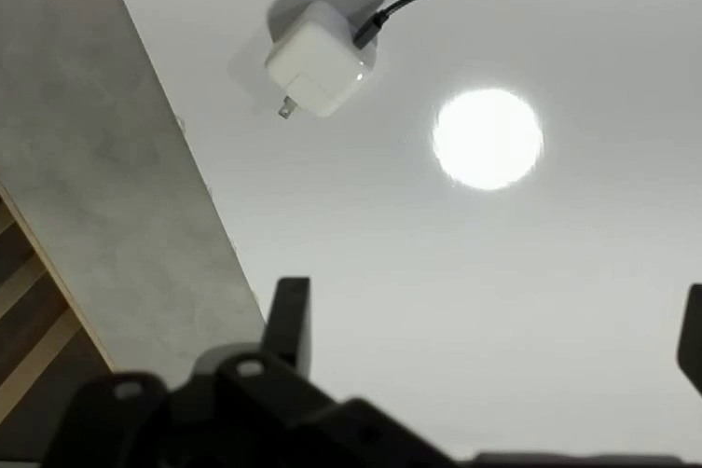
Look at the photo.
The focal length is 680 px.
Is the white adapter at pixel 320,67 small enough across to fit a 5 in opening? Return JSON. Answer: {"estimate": true}
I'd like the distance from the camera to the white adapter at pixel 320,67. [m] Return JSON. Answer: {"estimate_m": 0.358}
